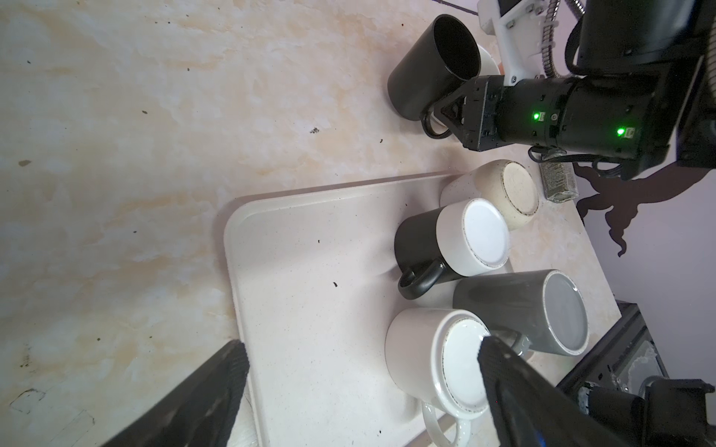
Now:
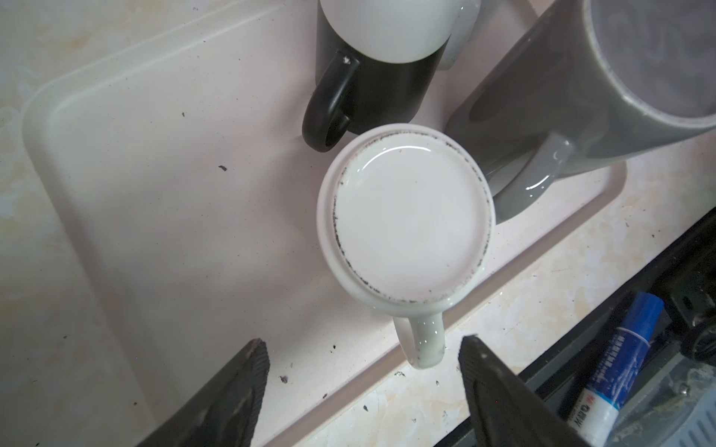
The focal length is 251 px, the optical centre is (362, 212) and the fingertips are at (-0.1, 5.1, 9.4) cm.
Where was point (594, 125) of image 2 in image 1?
[536, 336]
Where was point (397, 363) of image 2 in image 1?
[425, 445]
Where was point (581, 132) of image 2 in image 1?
[531, 338]
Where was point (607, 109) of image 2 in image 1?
[542, 332]
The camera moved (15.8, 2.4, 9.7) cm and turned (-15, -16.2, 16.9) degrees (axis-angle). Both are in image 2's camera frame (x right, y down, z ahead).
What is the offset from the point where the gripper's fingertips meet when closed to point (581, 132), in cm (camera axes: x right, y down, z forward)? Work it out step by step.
Match in image 1: (531, 338)
Lens distortion: small
Without the rotation = (531, 338) rotated by (15, 16.2, -16.9) degrees = (670, 213)
Shift in x = 670 − 581 = 89 px
Pixels from centre = 670 − 362 = 308 px
Depth = (focal length × move right − pixels from centre × move ahead) ÷ shift = (251 × 15.8 − 308 × 9.7) ÷ 89 = (3965.8 − 2987.6) ÷ 89 = 978.2 ÷ 89 = 11.0 cm
Right of the camera ≈ 9.6 cm
Down from the camera ≈ -3.3 cm
Offset = (right, down, depth) − fingertips = (9.6, -3.3, 11.0) − (-0.1, 5.1, 9.4) = (9.7, -8.4, 1.6) cm
Between the fingers? no
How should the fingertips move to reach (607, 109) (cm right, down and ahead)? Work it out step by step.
Match in image 1: (542, 332)
Lens distortion: small, but non-square pixels can throw off triangulation
Depth ≈ 9.3 cm
Right of the camera ≈ 9.1 cm
Down from the camera ≈ -3.6 cm
Offset = (right, down, depth) − fingertips = (9.1, -3.6, 9.3) − (-0.1, 5.1, 9.4) = (9.2, -8.7, -0.1) cm
Between the fingers? no
